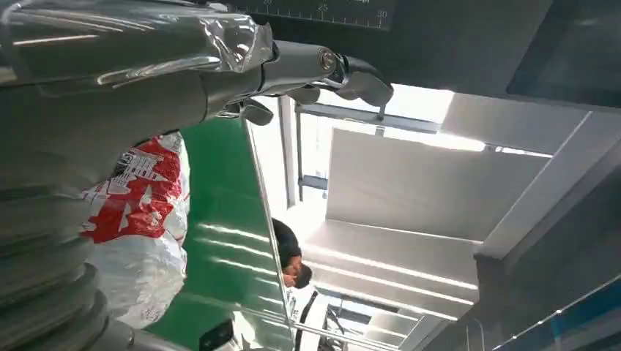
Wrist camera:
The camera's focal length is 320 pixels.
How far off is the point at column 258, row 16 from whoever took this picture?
Relative to the camera, the point at column 258, row 16 sits at a depth of 0.298 m.
